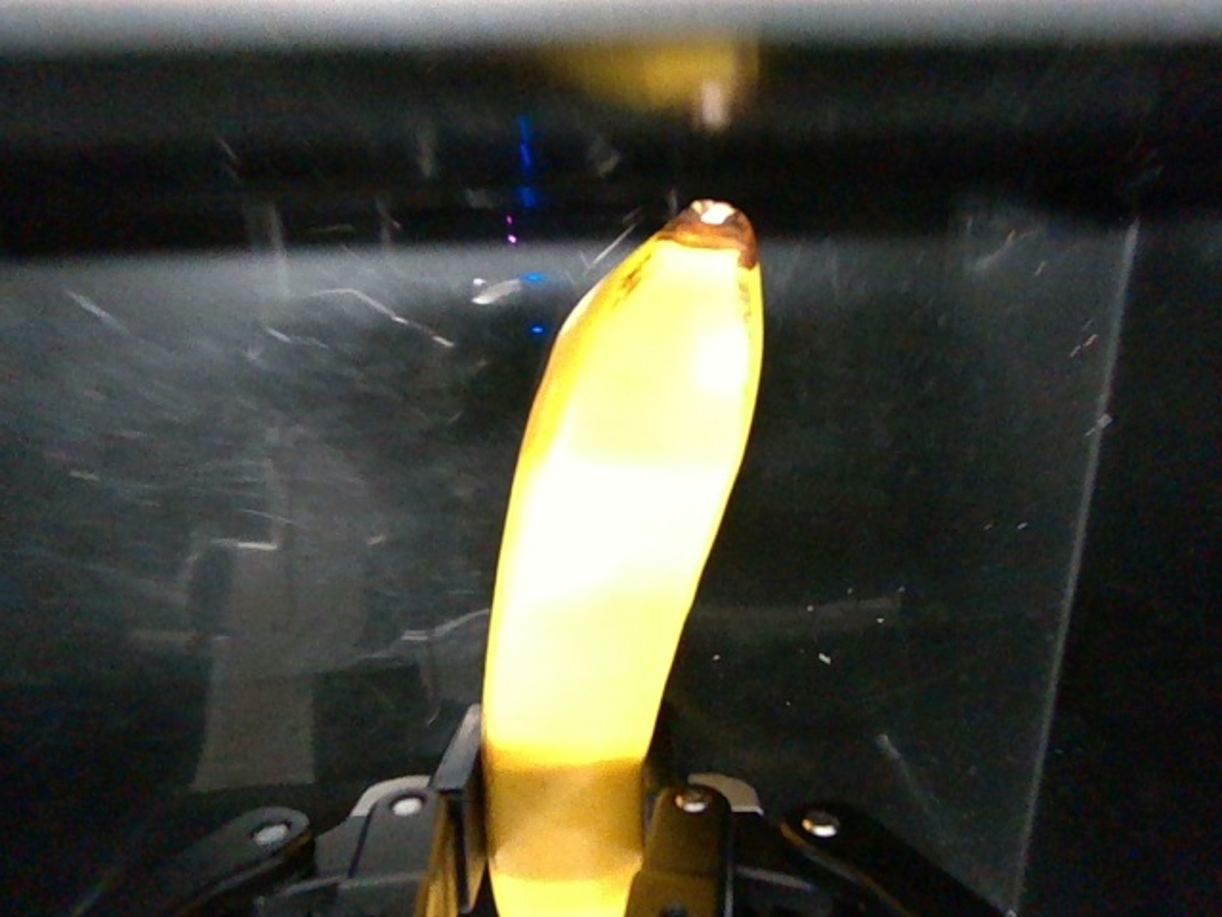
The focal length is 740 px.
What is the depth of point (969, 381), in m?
0.172
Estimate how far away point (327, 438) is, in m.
0.164
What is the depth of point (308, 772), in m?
0.190
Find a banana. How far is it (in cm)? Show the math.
Pixel: (634, 444)
Opposite edges: (505, 532), (698, 581)
Size in pixels = √((698 − 505)² + (581 − 532)²) = 199 px
Actual size ≈ 3.2 cm
Distance = focal length × actual size / size in pixels = 740 × 3.2 / 199 = 11.9 cm
